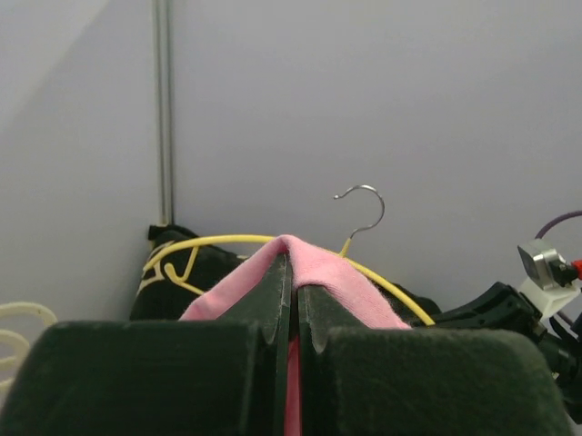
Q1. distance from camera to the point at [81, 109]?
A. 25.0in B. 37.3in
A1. A. 25.0in

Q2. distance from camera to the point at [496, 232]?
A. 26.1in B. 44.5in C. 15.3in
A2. A. 26.1in

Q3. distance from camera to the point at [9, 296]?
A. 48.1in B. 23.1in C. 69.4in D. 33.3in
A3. B. 23.1in

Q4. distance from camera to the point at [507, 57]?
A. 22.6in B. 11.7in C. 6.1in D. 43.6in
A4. A. 22.6in

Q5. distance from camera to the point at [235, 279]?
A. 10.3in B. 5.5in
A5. B. 5.5in

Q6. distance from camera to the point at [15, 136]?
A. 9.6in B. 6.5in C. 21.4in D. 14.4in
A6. C. 21.4in

